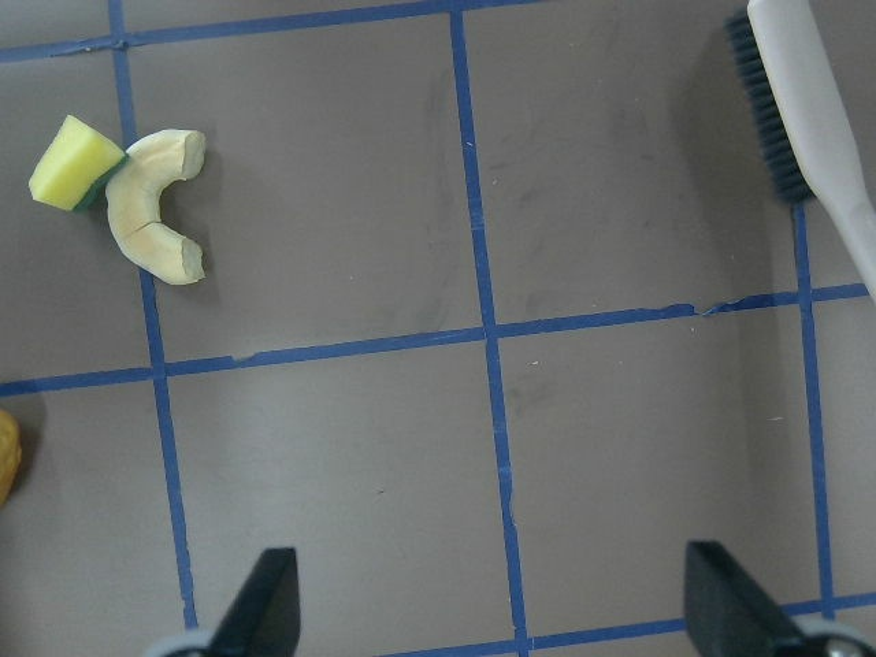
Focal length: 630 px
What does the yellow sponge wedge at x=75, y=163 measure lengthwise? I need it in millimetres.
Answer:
59 mm
